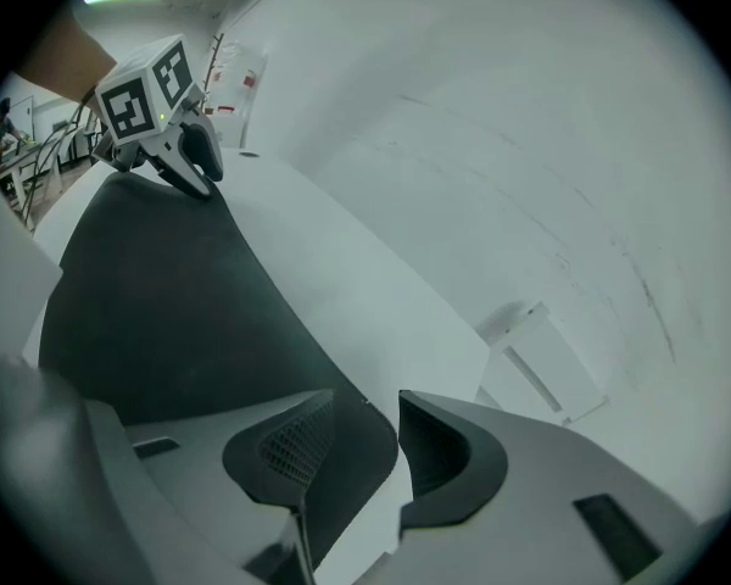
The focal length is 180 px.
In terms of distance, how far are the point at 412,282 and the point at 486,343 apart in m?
0.288

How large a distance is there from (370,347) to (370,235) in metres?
0.239

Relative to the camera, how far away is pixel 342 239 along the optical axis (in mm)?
292

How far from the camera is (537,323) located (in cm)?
29.7

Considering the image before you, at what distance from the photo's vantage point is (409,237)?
48.3 centimetres

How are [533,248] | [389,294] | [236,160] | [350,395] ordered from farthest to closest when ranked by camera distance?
[236,160], [533,248], [389,294], [350,395]

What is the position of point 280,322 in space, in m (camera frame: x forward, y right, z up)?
(0.148, -0.072, -0.025)

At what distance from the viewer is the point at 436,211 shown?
0.419 meters

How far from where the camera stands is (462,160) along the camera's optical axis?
34.3 centimetres

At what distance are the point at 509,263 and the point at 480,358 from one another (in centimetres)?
26.1

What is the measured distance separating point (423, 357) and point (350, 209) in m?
0.522

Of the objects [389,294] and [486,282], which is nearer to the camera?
[389,294]

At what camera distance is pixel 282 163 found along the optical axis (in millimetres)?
484

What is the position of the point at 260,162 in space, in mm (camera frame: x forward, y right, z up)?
(423, -298, 369)

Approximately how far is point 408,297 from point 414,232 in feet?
0.928

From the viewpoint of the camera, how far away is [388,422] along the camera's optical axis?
124 mm

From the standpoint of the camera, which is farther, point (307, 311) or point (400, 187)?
point (400, 187)

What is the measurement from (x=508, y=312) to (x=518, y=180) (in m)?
0.303

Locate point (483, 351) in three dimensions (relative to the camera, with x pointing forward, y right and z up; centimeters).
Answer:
(24.5, 18.0, -9.0)

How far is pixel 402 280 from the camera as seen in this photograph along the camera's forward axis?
0.279m

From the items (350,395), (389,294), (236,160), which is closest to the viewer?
(350,395)

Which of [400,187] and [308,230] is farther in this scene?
[400,187]

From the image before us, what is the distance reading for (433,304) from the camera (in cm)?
27.2
